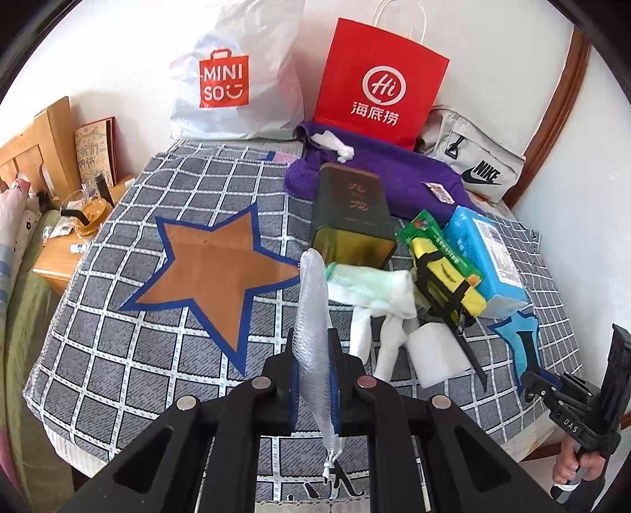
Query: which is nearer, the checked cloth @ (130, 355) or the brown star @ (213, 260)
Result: The checked cloth
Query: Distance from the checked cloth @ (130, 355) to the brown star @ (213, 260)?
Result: 124 mm
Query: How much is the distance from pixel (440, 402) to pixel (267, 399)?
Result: 57 mm
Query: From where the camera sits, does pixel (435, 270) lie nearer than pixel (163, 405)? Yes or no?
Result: No
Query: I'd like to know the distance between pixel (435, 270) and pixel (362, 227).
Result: 86 mm
